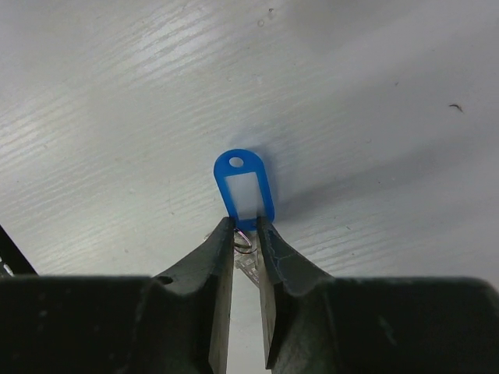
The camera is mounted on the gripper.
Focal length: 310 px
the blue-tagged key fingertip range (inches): 1
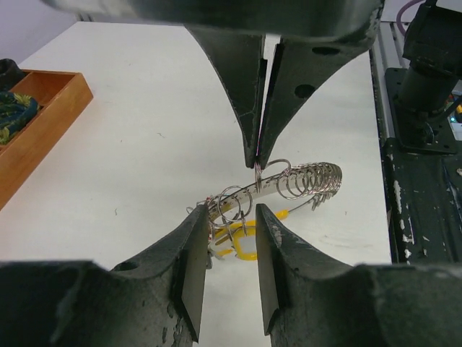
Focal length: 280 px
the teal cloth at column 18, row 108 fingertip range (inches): 16
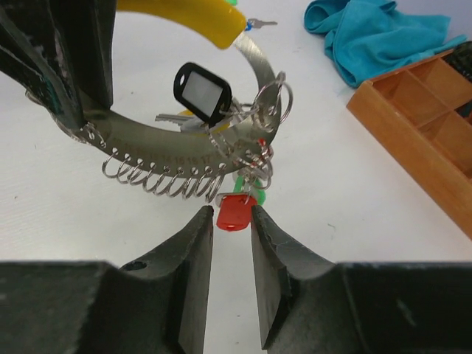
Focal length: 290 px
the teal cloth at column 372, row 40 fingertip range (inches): 17
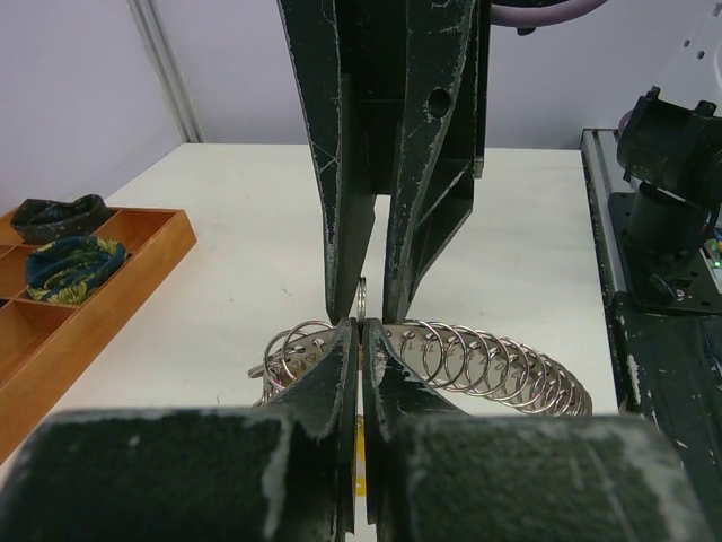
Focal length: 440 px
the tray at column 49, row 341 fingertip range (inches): 14
